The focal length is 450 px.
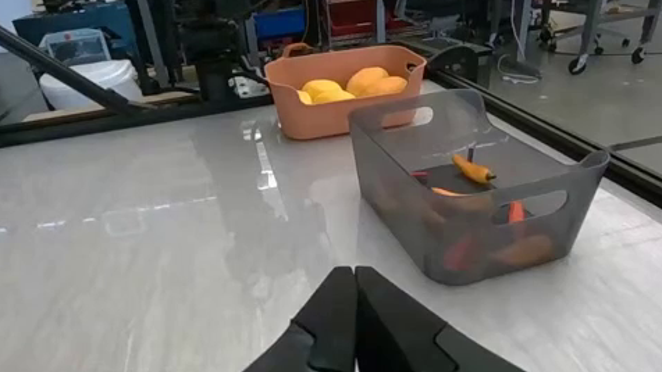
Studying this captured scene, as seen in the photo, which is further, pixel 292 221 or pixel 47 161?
pixel 47 161

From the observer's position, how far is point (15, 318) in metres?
0.330

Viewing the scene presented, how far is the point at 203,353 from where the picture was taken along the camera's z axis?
29.1 centimetres

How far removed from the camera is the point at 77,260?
0.394 meters

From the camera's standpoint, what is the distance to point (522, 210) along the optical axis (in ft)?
1.033

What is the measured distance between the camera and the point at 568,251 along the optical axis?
34.8cm

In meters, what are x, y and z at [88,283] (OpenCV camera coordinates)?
(-0.202, 0.081, 0.362)

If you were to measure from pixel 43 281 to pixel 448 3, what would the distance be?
3374mm

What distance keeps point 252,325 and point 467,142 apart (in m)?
0.311

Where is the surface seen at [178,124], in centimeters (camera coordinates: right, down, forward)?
(-23.9, -9.7, 70.3)

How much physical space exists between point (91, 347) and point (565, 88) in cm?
324.1

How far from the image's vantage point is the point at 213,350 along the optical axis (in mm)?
293

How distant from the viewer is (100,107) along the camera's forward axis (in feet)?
2.438

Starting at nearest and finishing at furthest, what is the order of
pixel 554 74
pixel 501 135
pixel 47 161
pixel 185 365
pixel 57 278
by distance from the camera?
pixel 185 365
pixel 57 278
pixel 501 135
pixel 47 161
pixel 554 74

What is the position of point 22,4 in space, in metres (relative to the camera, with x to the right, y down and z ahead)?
(-2.235, -1.316, 3.214)

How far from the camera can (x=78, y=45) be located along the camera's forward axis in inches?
103.12

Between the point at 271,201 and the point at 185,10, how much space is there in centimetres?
25.8

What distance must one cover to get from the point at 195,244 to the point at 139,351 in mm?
124

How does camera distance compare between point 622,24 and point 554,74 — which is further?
point 622,24

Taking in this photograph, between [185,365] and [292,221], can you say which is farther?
[292,221]

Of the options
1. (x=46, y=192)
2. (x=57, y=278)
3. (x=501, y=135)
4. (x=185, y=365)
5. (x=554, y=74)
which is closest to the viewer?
(x=185, y=365)

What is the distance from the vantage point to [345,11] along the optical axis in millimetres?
2913
